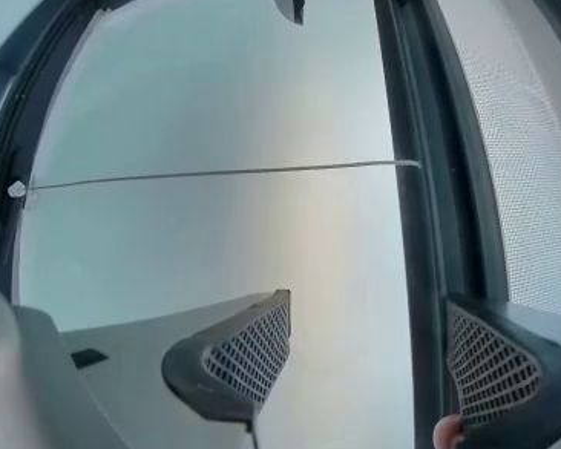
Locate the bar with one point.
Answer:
[408,247]

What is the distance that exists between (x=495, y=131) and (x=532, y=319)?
18.0 centimetres

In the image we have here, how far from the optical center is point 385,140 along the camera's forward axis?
0.16m

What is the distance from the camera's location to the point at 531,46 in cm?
10.7

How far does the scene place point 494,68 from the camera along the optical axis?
132mm

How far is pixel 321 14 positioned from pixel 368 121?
0.518ft

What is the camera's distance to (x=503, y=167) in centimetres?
12.7

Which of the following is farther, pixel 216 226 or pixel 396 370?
pixel 216 226

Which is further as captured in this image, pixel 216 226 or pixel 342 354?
pixel 216 226

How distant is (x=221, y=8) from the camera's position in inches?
9.46

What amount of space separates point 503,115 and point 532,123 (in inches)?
1.41

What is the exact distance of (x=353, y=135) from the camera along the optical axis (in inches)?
6.72

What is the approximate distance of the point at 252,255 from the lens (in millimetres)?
183

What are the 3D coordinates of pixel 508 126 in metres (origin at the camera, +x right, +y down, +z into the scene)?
(0.198, -0.084, 0.126)

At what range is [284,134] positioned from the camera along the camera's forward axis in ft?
0.62

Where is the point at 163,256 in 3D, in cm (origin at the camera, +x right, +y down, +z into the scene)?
(-10.1, 2.9, 20.6)

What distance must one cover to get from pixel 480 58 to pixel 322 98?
0.18 m
